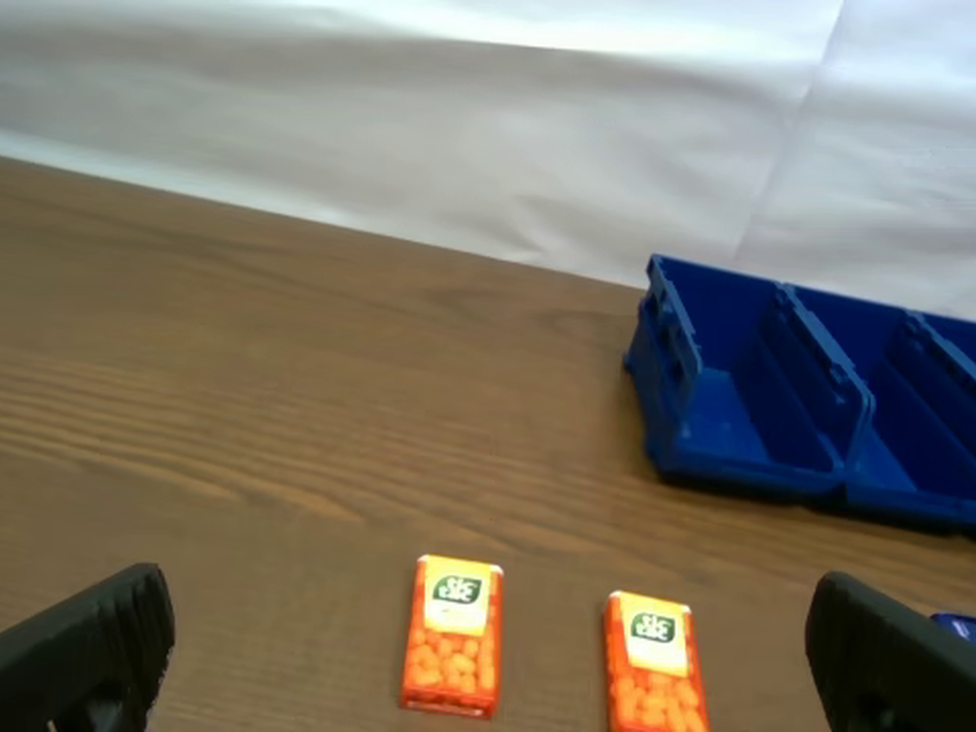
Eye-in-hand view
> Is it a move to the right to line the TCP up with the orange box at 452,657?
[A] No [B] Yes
A
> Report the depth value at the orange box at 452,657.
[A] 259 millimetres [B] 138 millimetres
A
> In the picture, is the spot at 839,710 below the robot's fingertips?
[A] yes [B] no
A
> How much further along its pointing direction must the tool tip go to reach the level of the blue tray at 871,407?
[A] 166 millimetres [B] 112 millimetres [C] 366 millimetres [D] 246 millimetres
D
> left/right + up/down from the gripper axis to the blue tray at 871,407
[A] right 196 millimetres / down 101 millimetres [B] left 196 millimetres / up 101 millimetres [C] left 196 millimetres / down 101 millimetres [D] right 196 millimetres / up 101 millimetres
A
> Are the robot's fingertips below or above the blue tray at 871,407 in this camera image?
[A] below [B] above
A
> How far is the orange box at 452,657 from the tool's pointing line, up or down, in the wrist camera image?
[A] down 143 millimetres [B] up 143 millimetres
A
